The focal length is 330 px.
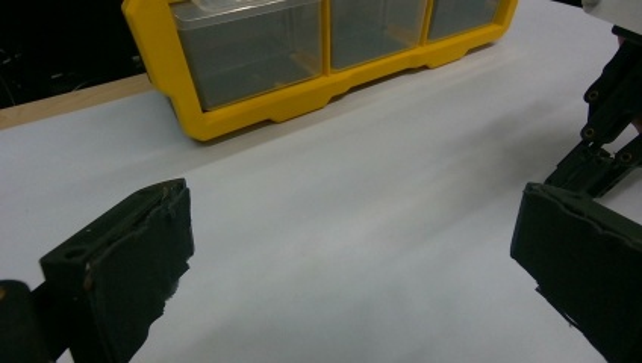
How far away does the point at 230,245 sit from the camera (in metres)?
0.203

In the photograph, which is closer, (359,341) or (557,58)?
(359,341)

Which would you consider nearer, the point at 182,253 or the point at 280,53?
the point at 182,253

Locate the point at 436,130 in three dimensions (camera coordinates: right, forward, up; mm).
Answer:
(100, 284, 44)

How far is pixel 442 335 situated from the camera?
0.162m

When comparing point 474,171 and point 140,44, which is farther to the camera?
point 474,171

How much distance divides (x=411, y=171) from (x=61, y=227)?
0.245m

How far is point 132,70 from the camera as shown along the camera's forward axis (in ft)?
5.137

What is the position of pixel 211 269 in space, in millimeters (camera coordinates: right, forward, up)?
(-64, 192, -51)

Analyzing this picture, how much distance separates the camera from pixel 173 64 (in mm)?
219

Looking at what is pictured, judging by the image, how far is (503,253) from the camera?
195 mm

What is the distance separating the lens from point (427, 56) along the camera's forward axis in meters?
0.349

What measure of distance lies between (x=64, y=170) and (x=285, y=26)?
8.17 inches

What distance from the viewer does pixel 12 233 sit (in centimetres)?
21.4

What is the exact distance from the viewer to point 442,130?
284mm

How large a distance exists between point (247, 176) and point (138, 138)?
0.378 ft

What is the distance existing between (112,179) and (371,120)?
0.711 feet

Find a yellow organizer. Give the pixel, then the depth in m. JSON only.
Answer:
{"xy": [318, 99], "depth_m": 0.303}
